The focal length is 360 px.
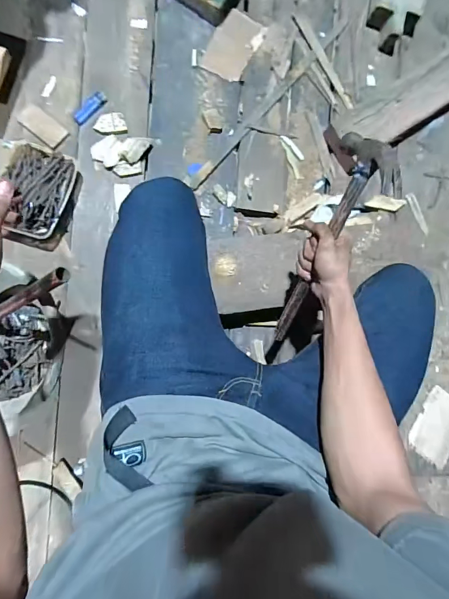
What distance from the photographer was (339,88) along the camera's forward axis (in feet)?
2.742

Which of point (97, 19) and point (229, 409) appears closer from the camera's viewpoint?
point (229, 409)

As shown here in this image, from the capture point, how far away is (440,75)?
0.835m

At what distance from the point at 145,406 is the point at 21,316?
38.7 cm

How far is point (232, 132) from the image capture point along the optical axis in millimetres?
785

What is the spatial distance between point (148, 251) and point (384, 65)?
2.524 feet

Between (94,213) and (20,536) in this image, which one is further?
(94,213)

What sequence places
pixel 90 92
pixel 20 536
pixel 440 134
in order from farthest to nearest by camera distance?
1. pixel 440 134
2. pixel 90 92
3. pixel 20 536

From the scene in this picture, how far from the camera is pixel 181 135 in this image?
0.773m

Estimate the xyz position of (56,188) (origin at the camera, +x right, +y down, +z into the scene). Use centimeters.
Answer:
(-31.4, -20.9, 67.3)

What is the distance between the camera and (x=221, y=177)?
76.9 centimetres

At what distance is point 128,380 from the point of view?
0.433m

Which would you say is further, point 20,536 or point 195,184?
point 195,184

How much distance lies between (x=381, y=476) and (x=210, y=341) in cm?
25.0

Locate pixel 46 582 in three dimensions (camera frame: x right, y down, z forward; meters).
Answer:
(-0.150, 0.238, 0.303)

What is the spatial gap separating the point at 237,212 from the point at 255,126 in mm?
191

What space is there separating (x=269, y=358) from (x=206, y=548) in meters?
0.508

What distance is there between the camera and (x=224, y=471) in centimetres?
39.3

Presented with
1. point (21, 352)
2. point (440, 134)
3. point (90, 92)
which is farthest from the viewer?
point (440, 134)

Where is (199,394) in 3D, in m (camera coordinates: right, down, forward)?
(-0.031, 0.118, 0.446)

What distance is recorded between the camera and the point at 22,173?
65.3cm

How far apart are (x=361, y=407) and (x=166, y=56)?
0.788m

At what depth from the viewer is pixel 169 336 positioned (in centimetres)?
46.1
